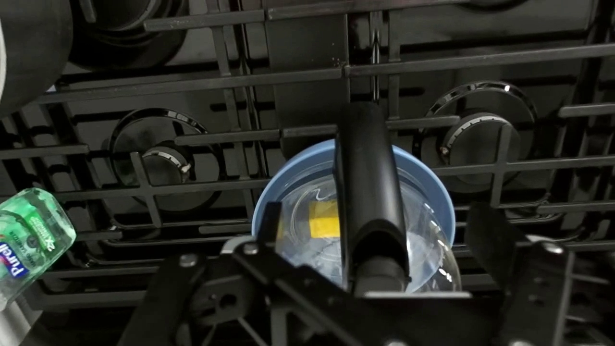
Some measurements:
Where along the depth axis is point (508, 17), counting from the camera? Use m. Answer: Roughly 0.328m.
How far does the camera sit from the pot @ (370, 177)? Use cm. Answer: Depth: 17.3cm.
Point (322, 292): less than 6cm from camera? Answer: No.
